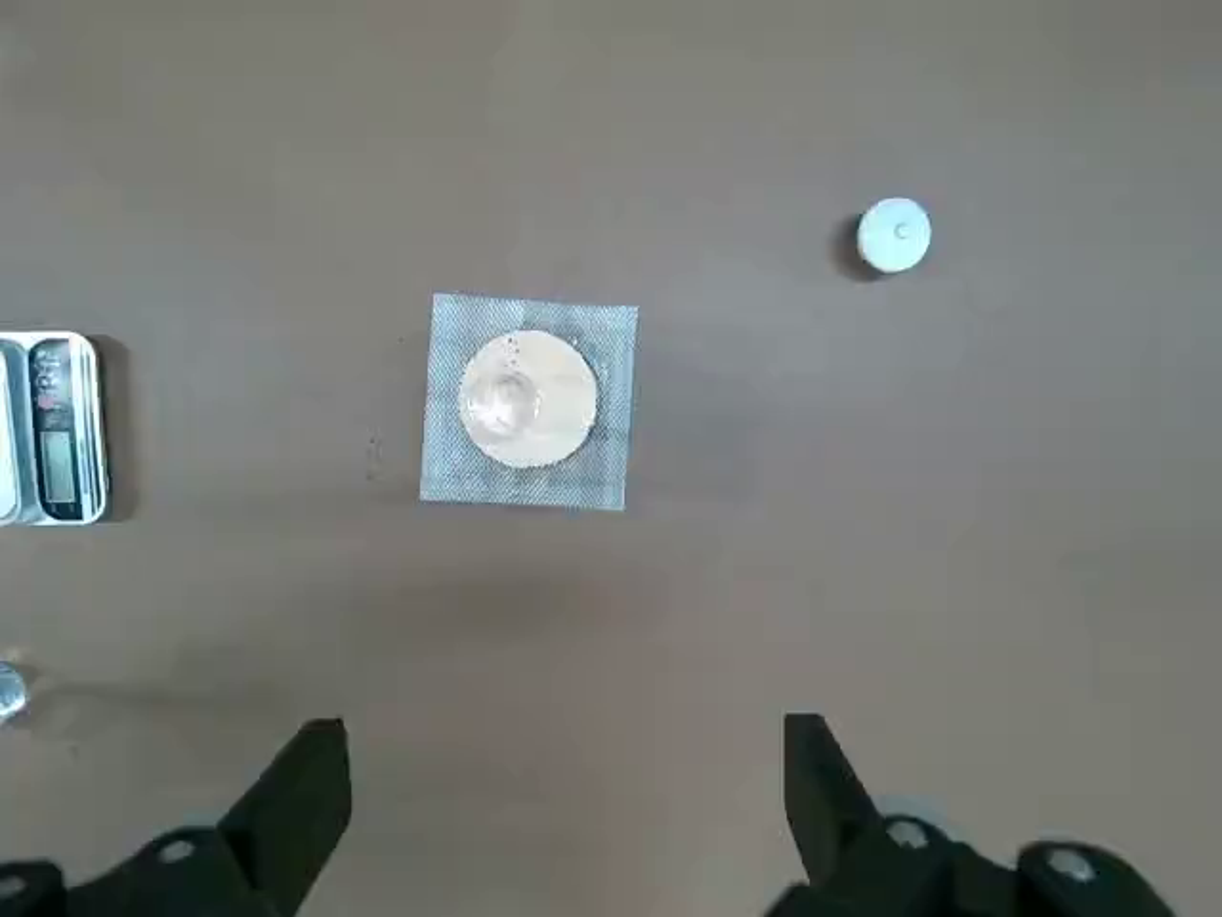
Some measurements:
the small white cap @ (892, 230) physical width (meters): 0.052
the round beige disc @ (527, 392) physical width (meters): 0.082
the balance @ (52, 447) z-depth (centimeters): 56.5
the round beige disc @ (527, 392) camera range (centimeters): 44.4
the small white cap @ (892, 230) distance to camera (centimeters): 53.1
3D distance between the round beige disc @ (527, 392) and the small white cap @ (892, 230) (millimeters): 295
